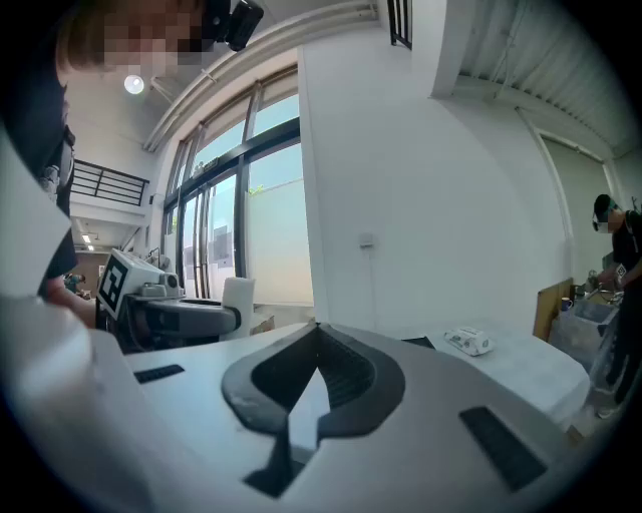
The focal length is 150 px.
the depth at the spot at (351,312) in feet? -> 3.0
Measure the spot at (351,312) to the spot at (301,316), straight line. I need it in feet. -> 2.2
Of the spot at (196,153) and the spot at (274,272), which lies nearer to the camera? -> spot at (274,272)
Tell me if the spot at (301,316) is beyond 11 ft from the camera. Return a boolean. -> false
